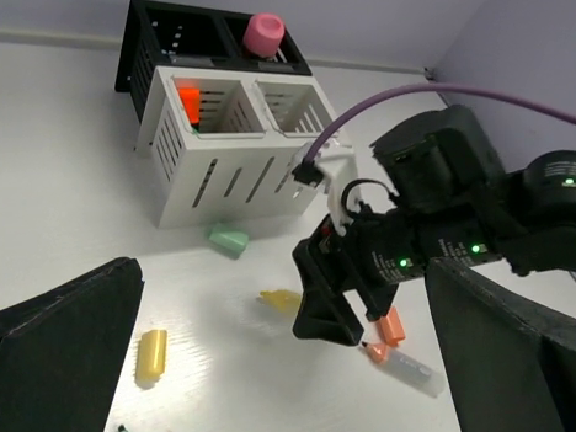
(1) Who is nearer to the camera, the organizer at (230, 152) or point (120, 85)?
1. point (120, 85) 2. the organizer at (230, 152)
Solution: 2
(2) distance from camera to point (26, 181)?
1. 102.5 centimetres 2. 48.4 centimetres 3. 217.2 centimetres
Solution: 2
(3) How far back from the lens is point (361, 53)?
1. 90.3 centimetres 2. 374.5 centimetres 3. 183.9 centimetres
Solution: 1
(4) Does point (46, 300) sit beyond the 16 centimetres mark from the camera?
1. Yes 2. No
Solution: 2
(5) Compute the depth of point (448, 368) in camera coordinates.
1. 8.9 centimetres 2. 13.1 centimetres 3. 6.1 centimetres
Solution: 2
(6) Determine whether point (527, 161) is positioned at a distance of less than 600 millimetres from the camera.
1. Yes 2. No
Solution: 2
